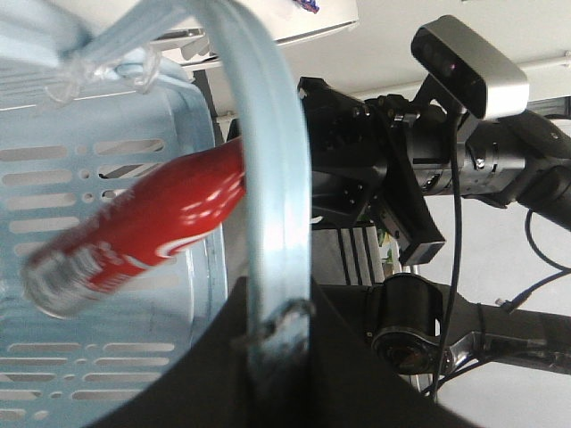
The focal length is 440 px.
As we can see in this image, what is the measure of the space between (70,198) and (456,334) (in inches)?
14.08

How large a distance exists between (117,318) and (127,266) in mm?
141

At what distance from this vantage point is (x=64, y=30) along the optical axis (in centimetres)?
13.9

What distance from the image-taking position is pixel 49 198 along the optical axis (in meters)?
0.310

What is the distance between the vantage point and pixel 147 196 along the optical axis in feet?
0.569

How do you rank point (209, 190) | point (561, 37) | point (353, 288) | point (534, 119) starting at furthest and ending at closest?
point (561, 37)
point (353, 288)
point (534, 119)
point (209, 190)

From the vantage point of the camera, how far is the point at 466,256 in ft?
3.683

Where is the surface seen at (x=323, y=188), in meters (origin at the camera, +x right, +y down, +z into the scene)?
(0.028, -0.003, 0.257)

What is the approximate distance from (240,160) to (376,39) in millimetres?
994

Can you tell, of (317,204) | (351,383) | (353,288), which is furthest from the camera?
(353,288)

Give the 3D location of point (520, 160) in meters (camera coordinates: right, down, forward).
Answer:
(0.174, -0.024, 0.315)

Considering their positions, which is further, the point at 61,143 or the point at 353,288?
the point at 353,288

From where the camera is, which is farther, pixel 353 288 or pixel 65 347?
pixel 353 288

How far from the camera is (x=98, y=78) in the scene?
158 millimetres

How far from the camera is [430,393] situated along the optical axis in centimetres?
40.6

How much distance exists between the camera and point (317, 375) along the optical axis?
0.222ft

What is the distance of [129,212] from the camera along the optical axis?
17.9 centimetres

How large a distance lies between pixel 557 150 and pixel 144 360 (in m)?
0.324

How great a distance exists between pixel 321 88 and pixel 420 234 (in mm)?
121

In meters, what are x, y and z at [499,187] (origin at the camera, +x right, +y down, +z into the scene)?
(0.162, -0.005, 0.321)

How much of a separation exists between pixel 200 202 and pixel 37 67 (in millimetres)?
69

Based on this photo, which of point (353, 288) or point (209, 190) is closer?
point (209, 190)

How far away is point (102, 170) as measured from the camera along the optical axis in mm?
304
